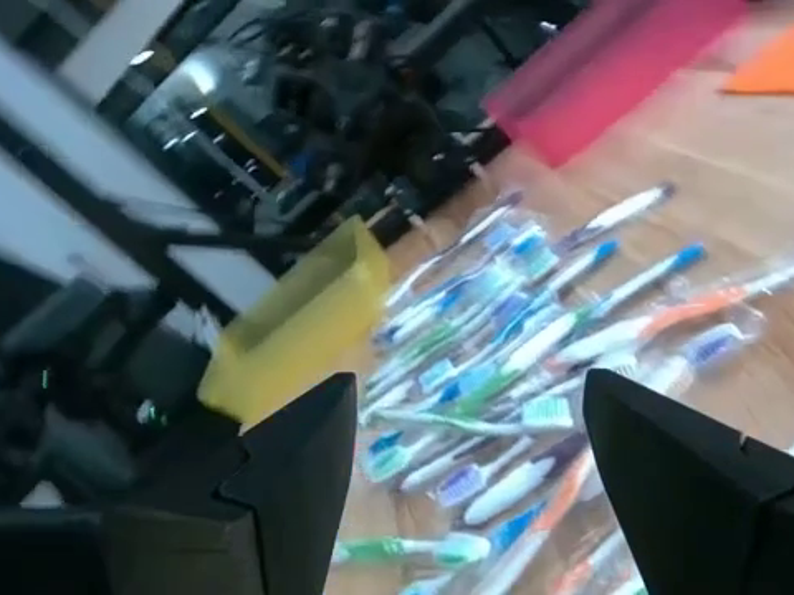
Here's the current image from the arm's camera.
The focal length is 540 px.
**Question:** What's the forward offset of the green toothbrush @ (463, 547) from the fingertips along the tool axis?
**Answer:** 0.126m from the fingertips.

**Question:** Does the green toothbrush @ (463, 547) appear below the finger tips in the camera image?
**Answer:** Yes.

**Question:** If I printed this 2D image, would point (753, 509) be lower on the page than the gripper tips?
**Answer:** Yes.

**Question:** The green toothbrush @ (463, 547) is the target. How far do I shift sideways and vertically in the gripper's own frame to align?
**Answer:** It's 0.008m to the right and 0.172m down.

